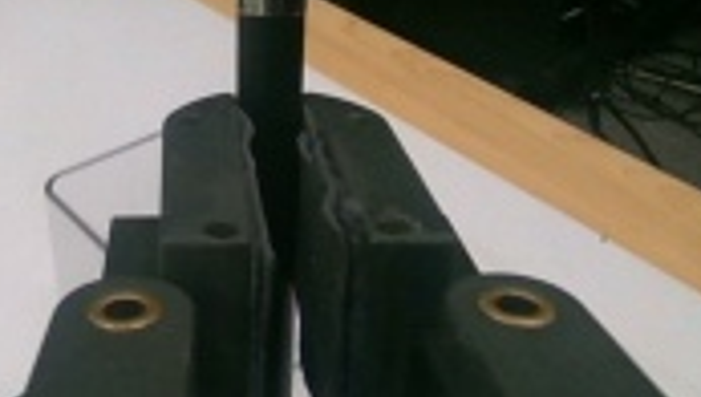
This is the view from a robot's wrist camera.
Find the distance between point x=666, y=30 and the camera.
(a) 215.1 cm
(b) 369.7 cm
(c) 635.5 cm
a
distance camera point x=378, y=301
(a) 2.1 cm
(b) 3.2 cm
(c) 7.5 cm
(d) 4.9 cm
c
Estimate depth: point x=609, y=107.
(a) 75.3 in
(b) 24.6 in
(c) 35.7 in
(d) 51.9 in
a
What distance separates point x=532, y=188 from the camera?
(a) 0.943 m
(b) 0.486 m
b
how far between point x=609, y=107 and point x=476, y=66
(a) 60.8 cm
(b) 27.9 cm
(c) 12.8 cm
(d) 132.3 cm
b
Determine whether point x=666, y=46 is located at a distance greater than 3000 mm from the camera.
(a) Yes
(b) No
b
